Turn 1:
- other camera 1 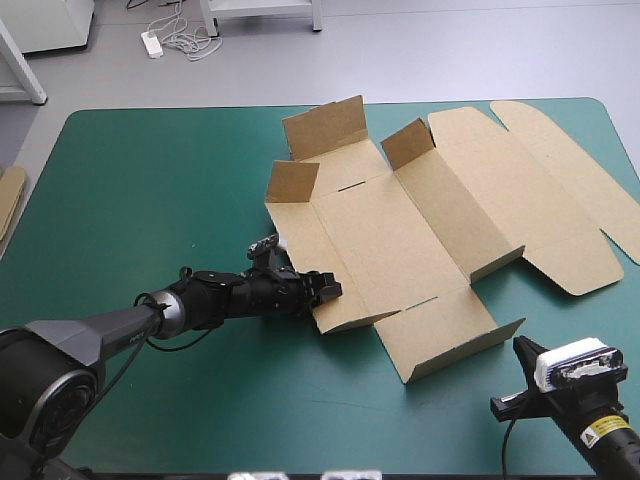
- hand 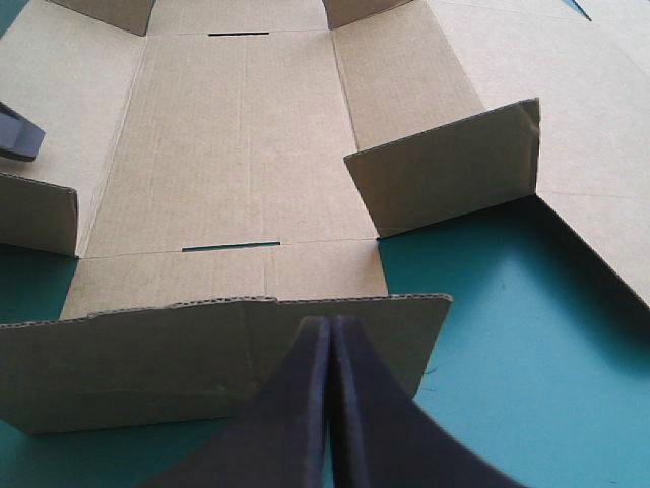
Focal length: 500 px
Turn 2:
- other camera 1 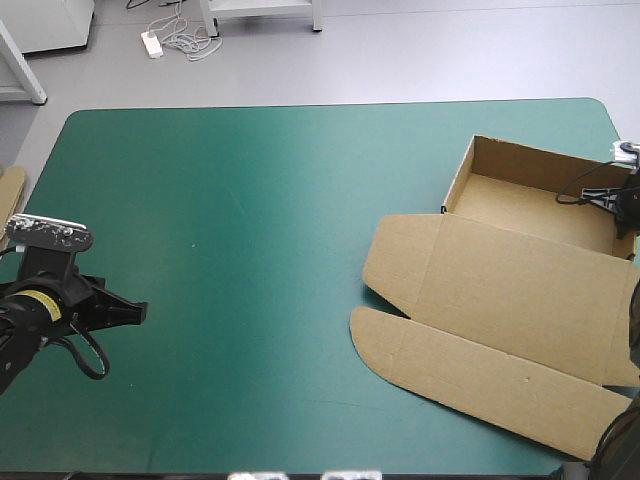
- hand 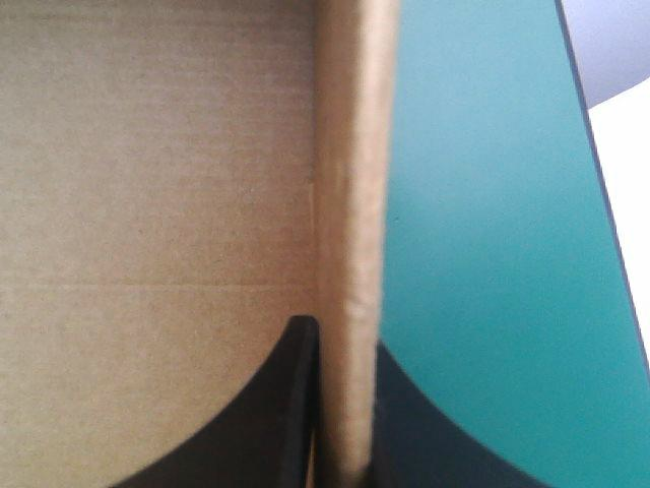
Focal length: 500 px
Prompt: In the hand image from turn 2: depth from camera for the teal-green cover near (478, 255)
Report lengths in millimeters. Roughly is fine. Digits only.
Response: 180

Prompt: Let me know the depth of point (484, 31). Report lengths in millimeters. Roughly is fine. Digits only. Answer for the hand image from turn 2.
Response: 166

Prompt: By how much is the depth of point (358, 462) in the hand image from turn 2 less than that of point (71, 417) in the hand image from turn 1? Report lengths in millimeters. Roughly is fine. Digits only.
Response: 144

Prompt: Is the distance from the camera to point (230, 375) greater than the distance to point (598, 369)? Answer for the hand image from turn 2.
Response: No

